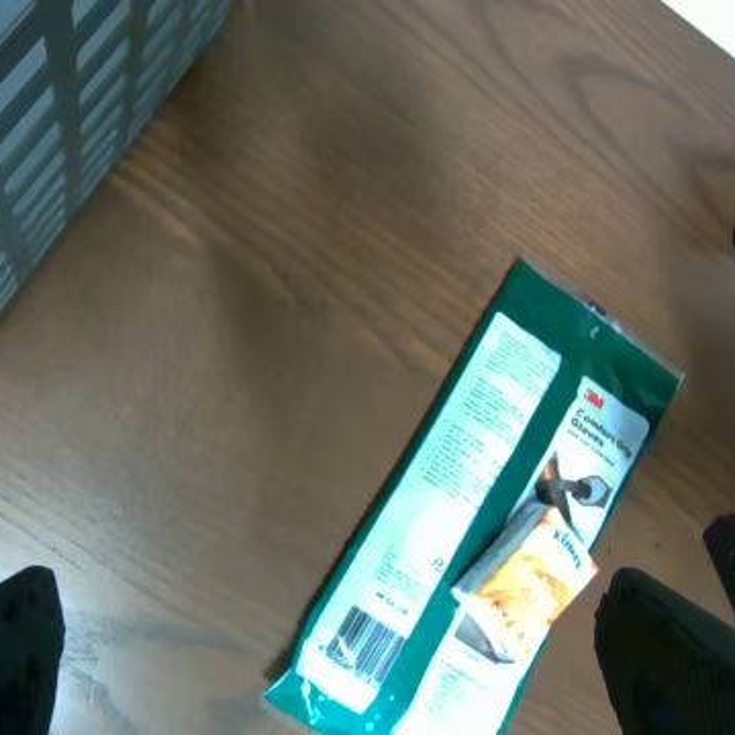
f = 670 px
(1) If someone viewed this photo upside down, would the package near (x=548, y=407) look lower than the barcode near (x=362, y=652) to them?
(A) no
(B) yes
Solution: B
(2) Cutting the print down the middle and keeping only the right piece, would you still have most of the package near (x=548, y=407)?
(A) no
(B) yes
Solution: B
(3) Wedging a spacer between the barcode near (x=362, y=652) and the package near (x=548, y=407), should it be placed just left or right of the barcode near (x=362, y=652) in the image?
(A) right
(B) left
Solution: A
